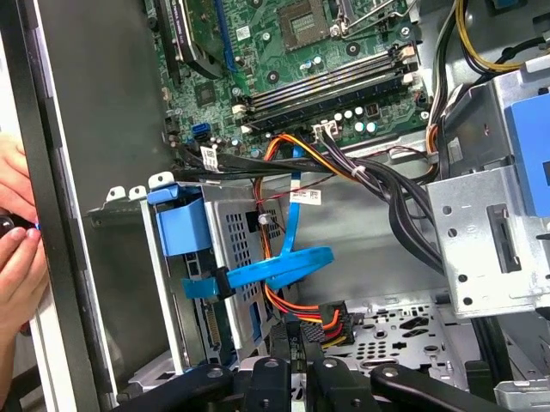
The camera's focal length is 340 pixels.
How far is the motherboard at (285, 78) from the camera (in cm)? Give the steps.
Real span ≈ 25.3 cm
Endpoints: (161, 78), (420, 78)
Span in the image = 420 − 161 = 259 px
Distance = focal length × real span ÷ span in the image = 340 × 25.3 ÷ 259 = 33.2 cm
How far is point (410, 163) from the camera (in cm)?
29.7
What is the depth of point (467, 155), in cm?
21.2
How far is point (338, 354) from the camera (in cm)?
23.6
